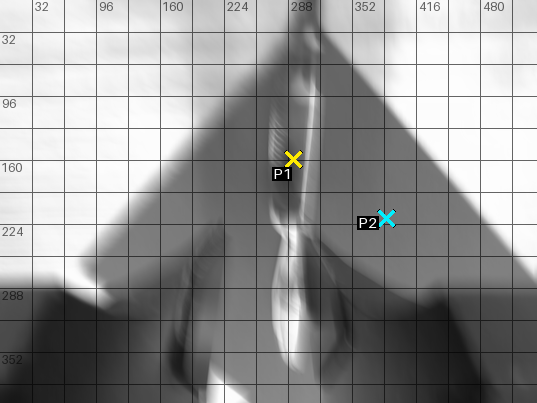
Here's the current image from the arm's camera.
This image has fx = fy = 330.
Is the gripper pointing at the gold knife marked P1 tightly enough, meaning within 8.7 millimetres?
No.

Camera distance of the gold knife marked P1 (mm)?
164 millimetres.

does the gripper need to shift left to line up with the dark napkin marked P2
No.

